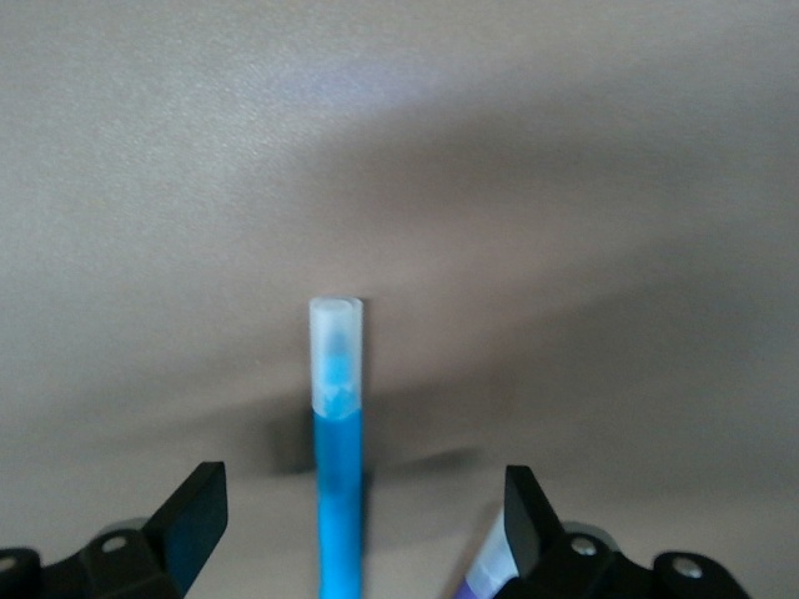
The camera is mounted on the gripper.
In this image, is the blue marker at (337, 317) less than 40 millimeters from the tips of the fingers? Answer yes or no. No
